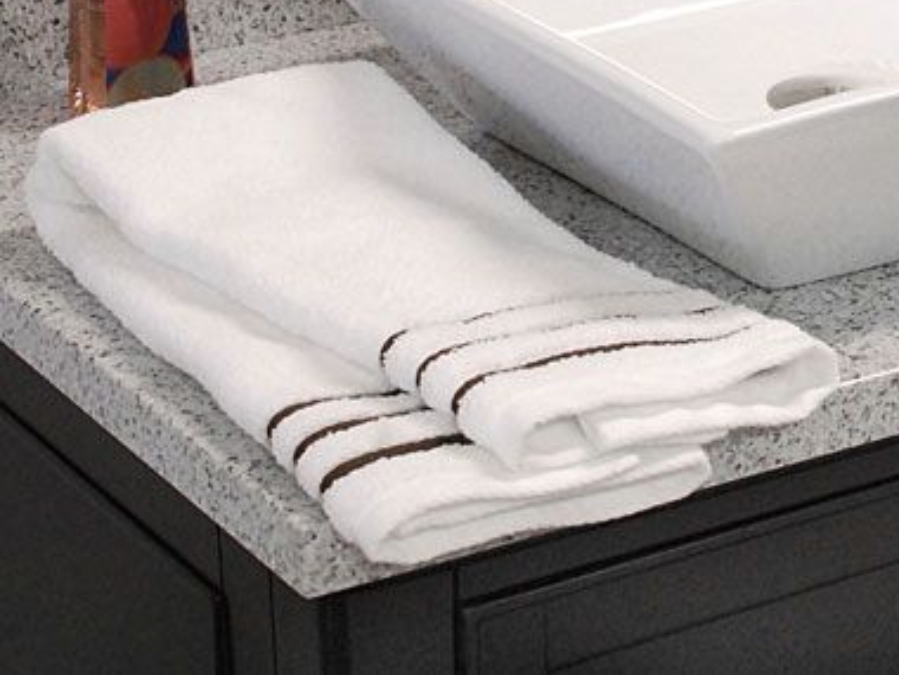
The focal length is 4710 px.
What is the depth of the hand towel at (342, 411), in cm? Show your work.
Endpoints: (25, 184), (710, 476)
Physical size ≈ 31.4 cm
Size in pixels = √((710 - 25)² + (476 - 184)²) = 745 px
Depth = focal length · physical size / size in pixels = 4710 · 31.4 / 745 = 198.5 cm
